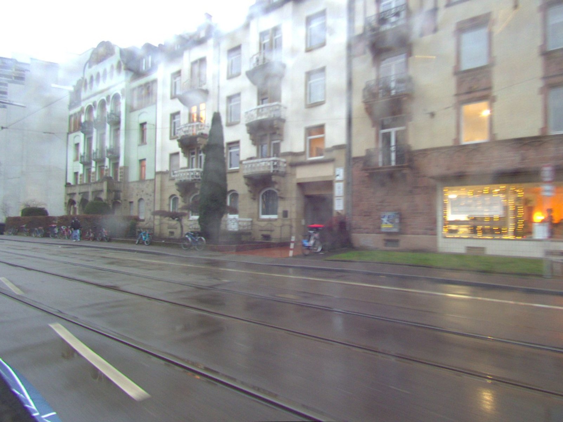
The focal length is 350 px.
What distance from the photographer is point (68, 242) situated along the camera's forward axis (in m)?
27.2

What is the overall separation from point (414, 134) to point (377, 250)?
625 cm

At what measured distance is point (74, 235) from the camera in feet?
86.9

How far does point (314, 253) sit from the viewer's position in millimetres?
16343

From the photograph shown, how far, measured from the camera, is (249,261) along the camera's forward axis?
1475 cm

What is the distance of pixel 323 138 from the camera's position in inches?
989

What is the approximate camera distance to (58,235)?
2979cm

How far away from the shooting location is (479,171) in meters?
15.7

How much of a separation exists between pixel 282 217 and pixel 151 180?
16264 mm

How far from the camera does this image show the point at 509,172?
1429 cm

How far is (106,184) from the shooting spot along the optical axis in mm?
34298

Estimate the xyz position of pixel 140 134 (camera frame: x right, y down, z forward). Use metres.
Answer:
(-13.67, -7.24, 34.97)

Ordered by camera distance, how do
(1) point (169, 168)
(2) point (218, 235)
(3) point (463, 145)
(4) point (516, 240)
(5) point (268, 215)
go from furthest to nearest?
(1) point (169, 168) → (5) point (268, 215) → (2) point (218, 235) → (3) point (463, 145) → (4) point (516, 240)

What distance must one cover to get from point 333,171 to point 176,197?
16.3 metres

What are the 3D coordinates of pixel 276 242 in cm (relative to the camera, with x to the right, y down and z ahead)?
(-31, 200, 2278)

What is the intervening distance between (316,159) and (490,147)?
949 cm

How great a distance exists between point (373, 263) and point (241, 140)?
16.3 m

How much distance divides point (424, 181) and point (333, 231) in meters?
5.17

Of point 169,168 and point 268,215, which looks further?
point 169,168

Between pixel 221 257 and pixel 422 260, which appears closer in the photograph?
pixel 422 260

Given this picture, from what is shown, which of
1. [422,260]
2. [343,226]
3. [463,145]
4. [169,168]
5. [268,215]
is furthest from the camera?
[169,168]

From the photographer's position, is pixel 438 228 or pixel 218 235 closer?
pixel 438 228

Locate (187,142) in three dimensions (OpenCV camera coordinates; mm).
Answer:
(-7582, -5378, 28834)
